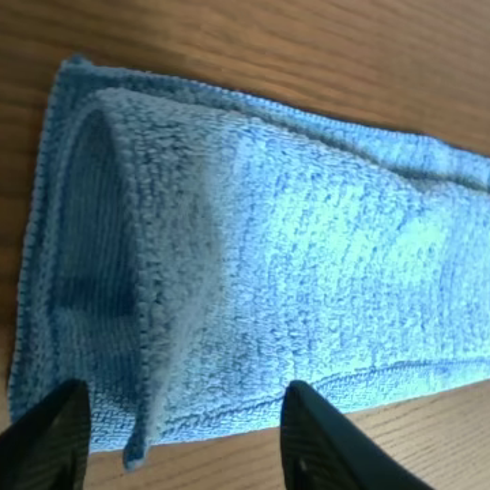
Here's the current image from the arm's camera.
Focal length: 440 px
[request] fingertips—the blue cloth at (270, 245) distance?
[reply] 6.9 cm.
